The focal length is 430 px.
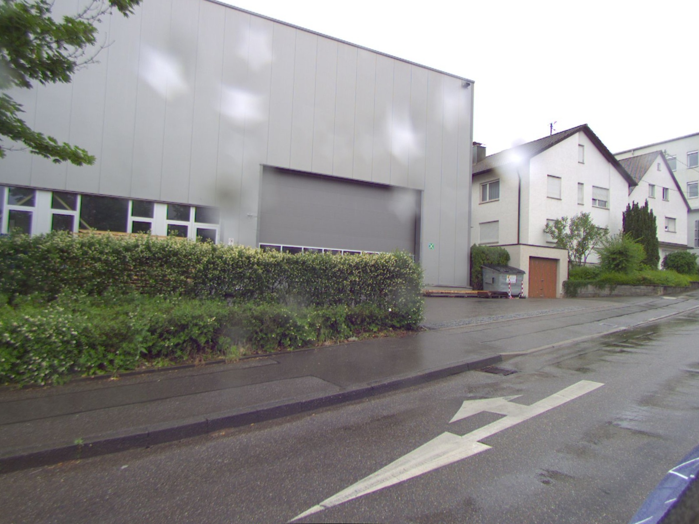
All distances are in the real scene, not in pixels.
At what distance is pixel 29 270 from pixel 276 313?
3.82 m

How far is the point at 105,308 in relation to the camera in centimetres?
613

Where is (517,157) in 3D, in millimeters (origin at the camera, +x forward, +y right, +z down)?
(27235, 10454, -6228)

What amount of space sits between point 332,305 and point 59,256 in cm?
455

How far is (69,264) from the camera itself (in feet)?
21.8

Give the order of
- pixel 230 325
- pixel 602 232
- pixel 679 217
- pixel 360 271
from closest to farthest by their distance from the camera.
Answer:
pixel 230 325
pixel 360 271
pixel 602 232
pixel 679 217

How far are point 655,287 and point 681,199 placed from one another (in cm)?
2798

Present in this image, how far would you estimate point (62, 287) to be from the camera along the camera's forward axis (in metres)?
7.00

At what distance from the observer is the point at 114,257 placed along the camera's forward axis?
22.2ft

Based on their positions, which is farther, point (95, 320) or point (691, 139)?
point (691, 139)

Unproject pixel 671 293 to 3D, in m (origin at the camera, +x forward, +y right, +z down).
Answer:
(22.11, 15.94, 1.48)

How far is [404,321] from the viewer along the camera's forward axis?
29.3 ft

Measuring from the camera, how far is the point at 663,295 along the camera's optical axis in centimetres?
2072

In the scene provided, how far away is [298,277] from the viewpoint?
8.16 metres

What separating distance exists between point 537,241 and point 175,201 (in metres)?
21.2

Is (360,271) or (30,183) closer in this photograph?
(360,271)

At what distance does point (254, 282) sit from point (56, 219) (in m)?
13.9

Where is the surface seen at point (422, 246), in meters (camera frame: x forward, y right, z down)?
(21.08, 3.52, -0.72)

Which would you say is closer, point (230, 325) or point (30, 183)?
point (230, 325)

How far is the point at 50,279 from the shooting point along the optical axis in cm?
658

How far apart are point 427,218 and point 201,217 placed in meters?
10.7

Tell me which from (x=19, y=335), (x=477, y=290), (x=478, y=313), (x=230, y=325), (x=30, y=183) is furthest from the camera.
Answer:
(x=477, y=290)

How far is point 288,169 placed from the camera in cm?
1846
